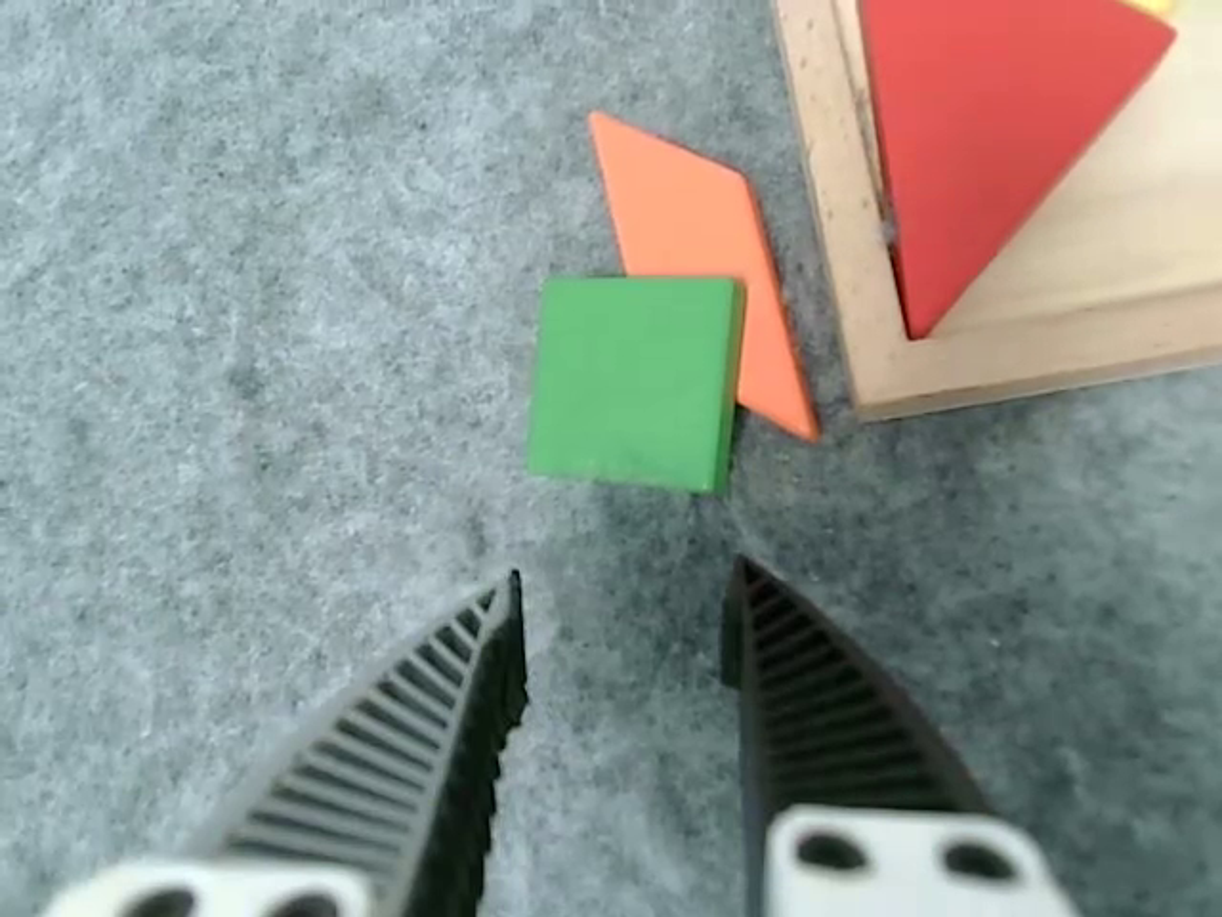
**Question:** How long would a straight line from the square wooden tray at pixel column 1104, row 291 to the green square at pixel column 638, row 352 be? [millimetres] Tell me briefly.
**Answer:** Somewhere around 74 mm.

**Question:** The green square less wide than 60 mm?
**Answer:** yes

**Question:** Could you estimate how far the square wooden tray is from the camera? [millimetres] Tell me briefly.
**Answer:** I'd say 136 mm.

**Question:** Quick one: depth of the green square? [millimetres] Tell me briefly.
**Answer:** Estimated at 144 mm.

